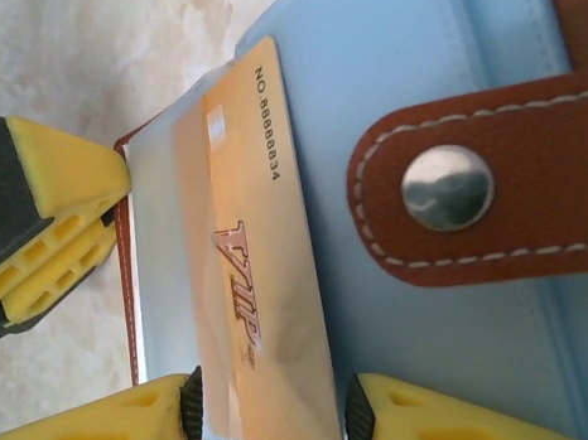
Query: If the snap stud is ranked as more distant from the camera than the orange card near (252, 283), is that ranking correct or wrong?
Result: Wrong
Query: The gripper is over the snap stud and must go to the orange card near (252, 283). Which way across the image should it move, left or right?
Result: Left
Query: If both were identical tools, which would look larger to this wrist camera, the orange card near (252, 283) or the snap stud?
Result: The snap stud
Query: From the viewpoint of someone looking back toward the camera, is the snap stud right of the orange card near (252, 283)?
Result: No
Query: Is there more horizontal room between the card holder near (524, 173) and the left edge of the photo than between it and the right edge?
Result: Yes
